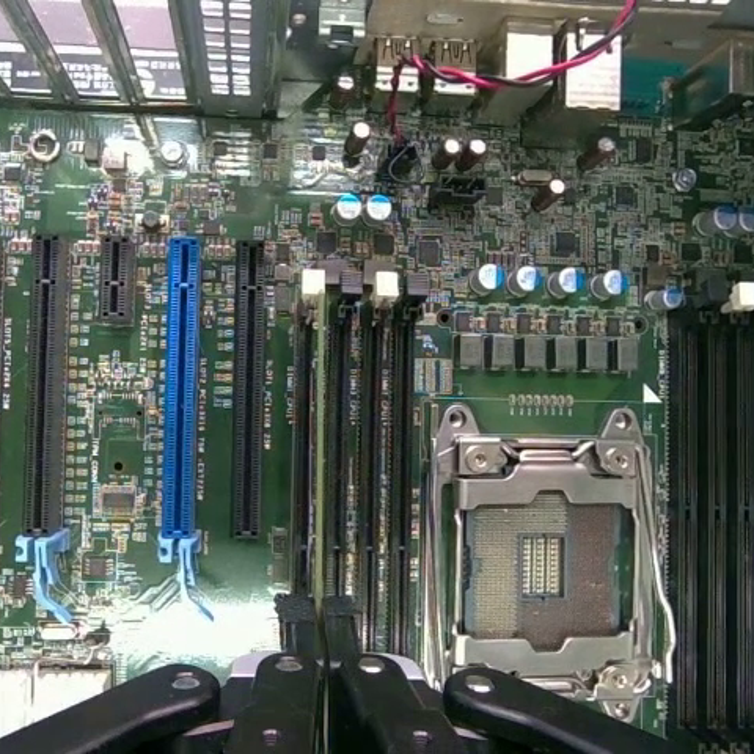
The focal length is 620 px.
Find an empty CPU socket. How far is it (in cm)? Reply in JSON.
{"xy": [549, 550], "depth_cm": 20.0}
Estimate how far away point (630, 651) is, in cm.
19.9
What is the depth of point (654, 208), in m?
0.210
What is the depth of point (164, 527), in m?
0.187
